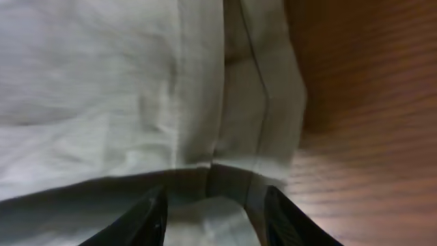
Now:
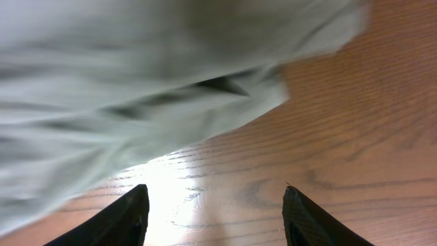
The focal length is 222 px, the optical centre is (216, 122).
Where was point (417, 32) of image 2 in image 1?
out of view
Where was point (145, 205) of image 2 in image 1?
on the gripper
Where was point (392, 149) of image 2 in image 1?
out of view
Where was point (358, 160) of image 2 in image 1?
out of view
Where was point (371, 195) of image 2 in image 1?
out of view
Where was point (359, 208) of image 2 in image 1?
out of view
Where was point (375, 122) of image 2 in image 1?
out of view
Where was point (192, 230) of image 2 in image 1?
out of view
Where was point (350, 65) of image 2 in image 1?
out of view
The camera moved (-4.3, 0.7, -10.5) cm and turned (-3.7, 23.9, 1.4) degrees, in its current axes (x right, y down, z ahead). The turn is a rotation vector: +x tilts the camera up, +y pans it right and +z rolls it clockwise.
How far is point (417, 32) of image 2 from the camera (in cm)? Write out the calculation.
Match in image 1: out of view, so can't triangulate
Depth ≈ 22.5 cm
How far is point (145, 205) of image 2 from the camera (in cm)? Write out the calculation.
Match in image 1: it moves with the camera, so can't triangulate
Depth ≈ 9.2 cm
